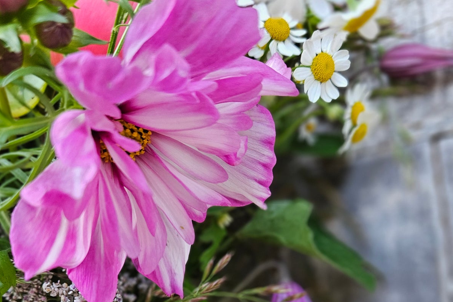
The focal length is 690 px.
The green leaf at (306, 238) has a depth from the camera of 8.6 in.
